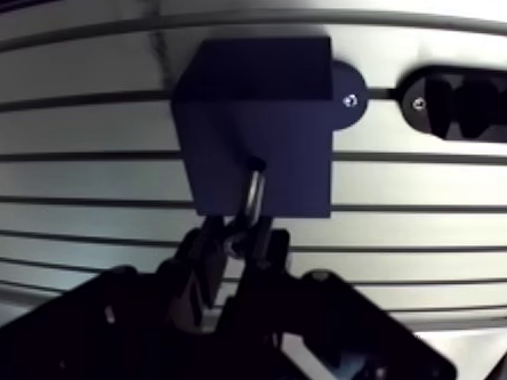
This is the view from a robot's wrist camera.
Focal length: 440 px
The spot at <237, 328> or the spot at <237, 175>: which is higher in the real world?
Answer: The spot at <237, 328>
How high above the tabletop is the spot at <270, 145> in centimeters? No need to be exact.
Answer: 7 cm
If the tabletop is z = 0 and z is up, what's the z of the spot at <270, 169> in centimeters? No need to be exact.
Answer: 7 cm
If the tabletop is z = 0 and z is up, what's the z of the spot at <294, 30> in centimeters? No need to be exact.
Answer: 0 cm
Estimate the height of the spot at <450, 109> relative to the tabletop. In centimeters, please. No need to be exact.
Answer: 3 cm
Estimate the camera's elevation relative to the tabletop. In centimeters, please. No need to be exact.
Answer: 23 cm
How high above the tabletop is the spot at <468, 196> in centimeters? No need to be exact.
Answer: 0 cm
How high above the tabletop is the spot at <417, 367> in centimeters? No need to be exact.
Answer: 19 cm
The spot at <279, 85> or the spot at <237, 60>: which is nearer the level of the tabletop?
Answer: The spot at <237, 60>
